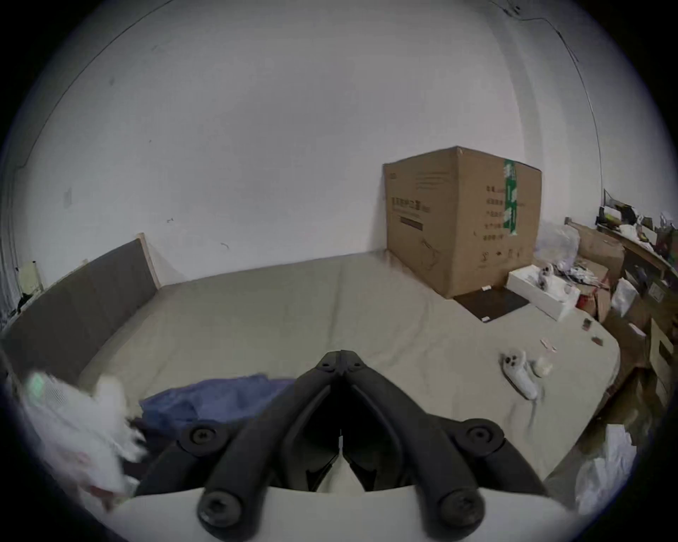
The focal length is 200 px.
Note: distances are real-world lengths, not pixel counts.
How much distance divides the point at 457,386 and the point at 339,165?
1034 millimetres

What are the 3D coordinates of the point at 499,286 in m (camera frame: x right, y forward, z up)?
(0.636, 0.630, -0.060)

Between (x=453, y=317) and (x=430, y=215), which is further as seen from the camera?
(x=430, y=215)

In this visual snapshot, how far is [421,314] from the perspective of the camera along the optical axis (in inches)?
21.80

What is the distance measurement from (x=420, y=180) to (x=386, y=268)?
41.0 cm

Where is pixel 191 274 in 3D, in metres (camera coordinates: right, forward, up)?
(-0.907, 1.017, -0.018)

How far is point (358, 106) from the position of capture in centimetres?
82.6

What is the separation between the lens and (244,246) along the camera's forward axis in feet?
3.360

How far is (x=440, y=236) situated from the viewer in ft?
2.028

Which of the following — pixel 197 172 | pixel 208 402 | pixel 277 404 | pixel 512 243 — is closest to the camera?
pixel 277 404

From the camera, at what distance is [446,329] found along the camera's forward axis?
1.574ft

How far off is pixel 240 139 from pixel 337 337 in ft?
3.389

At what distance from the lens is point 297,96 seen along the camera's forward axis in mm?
762

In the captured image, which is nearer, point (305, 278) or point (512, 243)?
point (512, 243)

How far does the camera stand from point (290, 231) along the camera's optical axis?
3.414 feet

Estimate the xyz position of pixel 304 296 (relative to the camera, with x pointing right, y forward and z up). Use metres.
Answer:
(-0.127, 0.722, -0.093)

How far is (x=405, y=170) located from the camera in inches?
30.11

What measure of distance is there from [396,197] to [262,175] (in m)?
0.681

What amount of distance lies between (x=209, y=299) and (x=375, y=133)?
116.4 cm

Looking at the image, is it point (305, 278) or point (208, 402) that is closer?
point (208, 402)

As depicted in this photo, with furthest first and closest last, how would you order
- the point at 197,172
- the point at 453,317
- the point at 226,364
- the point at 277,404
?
the point at 197,172
the point at 453,317
the point at 226,364
the point at 277,404

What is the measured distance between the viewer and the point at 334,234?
3.572 feet

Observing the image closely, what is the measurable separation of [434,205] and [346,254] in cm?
59.1
